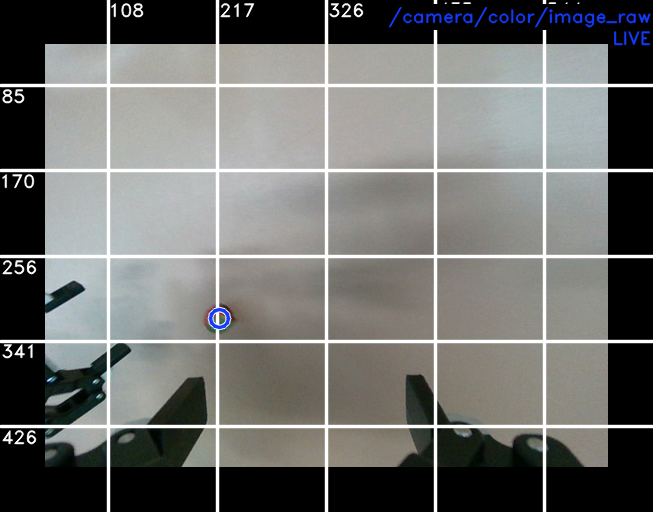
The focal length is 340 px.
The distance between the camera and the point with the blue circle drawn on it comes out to 41.3 cm.
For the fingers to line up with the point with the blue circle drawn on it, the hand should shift 12.0 cm left.
